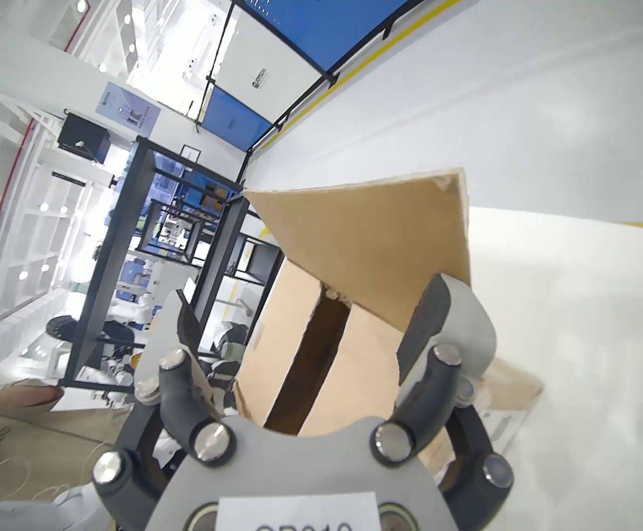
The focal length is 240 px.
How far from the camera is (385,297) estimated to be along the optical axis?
163mm

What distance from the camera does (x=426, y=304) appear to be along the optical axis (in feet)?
0.307

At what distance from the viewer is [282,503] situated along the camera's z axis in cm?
4.7

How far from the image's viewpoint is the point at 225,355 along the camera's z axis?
105.5 centimetres

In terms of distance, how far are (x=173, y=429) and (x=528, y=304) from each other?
318mm

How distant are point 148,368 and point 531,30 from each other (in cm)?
183.0

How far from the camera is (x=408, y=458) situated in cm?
5.4

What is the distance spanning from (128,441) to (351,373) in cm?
17.7

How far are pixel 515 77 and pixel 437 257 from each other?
1.508 meters

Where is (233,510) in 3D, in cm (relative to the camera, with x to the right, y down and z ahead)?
(-1.6, 4.9, 4.6)

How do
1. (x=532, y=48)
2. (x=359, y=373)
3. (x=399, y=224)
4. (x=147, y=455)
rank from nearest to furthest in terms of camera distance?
(x=147, y=455) < (x=399, y=224) < (x=359, y=373) < (x=532, y=48)

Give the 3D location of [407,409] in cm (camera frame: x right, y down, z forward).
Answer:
(2.6, 4.0, 6.4)

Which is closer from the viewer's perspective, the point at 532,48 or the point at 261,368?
the point at 261,368

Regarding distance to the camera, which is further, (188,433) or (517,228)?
(517,228)

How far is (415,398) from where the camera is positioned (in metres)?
0.066

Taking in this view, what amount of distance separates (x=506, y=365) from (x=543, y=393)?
3.8 cm

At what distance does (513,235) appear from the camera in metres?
0.271

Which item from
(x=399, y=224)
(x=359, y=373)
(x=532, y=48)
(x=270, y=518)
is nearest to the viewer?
(x=270, y=518)

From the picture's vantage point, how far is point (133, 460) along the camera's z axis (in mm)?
61

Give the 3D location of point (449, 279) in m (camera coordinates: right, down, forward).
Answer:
(0.053, 0.006, 0.092)

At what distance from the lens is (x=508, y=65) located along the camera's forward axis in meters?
1.029

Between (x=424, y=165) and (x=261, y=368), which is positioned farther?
(x=424, y=165)

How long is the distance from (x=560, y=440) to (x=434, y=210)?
265 mm
